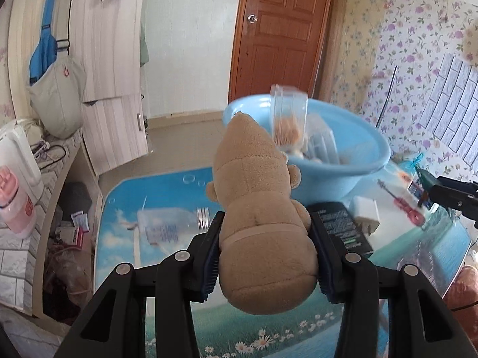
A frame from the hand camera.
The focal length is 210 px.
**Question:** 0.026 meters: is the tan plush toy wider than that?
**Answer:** yes

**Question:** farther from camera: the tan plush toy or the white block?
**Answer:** the white block

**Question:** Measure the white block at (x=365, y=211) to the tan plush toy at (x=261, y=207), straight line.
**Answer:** approximately 0.209 meters

